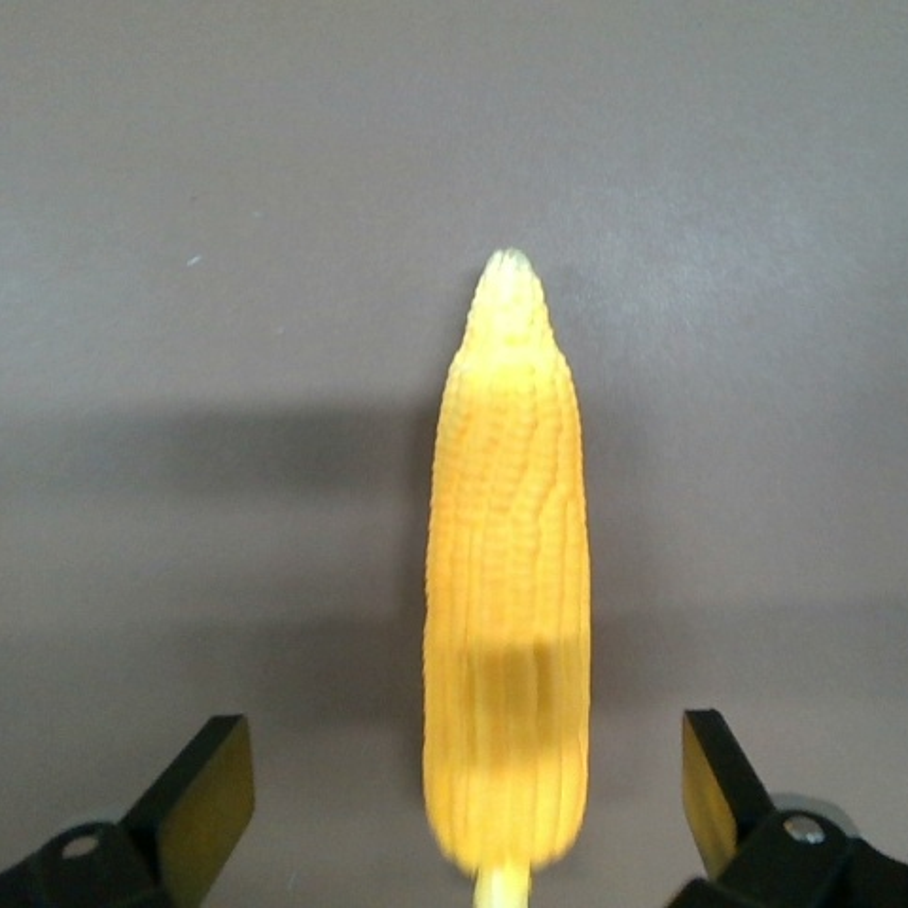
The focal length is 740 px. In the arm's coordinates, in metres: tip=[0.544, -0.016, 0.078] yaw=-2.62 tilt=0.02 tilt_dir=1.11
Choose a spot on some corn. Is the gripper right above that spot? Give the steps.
Corn: at (507, 606)
Going straight down, the gripper lands at: (478, 660)
Gap right in the image ≈ 0.008 m
Gap up in the image ≈ 0.015 m
Image right, in the arm's axes = (cos(yaw), sin(yaw)) = (cos(-2.62), sin(-2.62)) = (-0.867, -0.498)
Image up, in the arm's axes = (-sin(yaw), cos(yaw)) = (0.498, -0.867)
Move = gap right × image right + gap up × image up = 0.008 × (-0.867, -0.498) + 0.015 × (0.498, -0.867) = (0.001, -0.017) m
New position = tip + move = (0.544, -0.016) + (0.001, -0.017) = (0.545, -0.033) m
Distance to move = √(0.001² + (-0.017)²) = 0.017 m
Lined up (within 0.02 m)? 0.017 < 0.02, so yes
